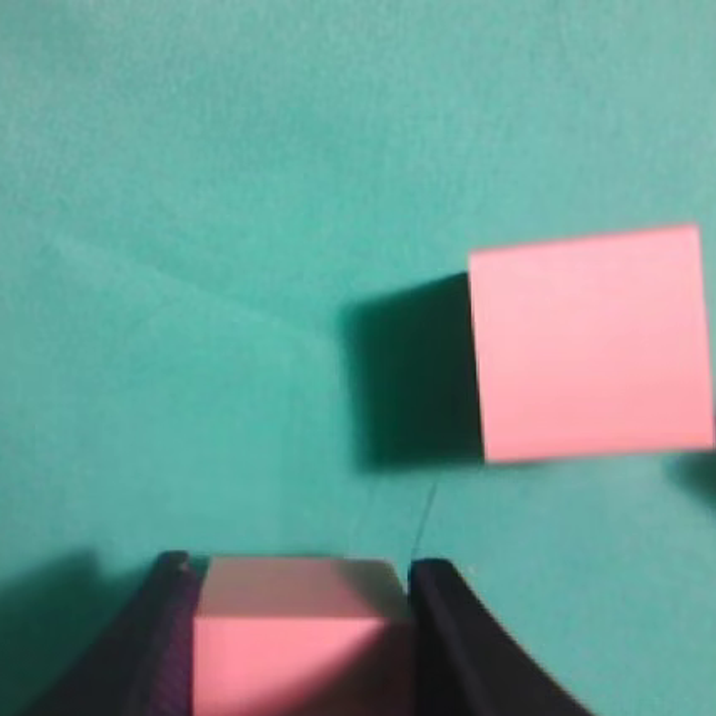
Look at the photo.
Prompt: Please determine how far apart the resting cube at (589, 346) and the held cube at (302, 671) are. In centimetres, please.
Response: Around 5.8 centimetres.

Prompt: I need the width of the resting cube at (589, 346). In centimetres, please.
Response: Around 3.0 centimetres.

